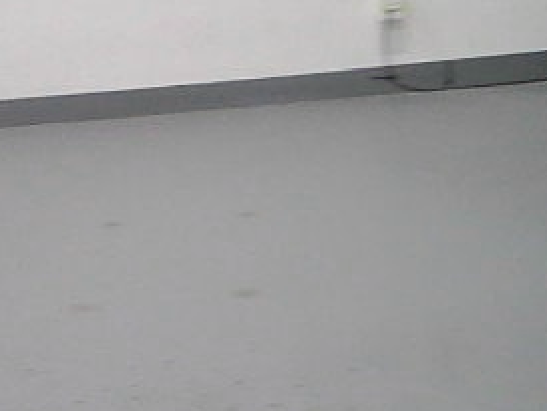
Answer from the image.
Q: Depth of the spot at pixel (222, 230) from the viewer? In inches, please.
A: The depth is 99.1 in.
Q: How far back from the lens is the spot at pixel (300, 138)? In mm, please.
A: Approximately 3158 mm.
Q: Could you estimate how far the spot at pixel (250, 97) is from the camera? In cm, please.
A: I'd estimate 352.0 cm.
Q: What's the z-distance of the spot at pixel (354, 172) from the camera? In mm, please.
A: It's roughly 2828 mm from the lens.
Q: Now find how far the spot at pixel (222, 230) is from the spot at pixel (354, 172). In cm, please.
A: Close to 50.2 cm.
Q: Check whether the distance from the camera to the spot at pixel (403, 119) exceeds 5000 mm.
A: no
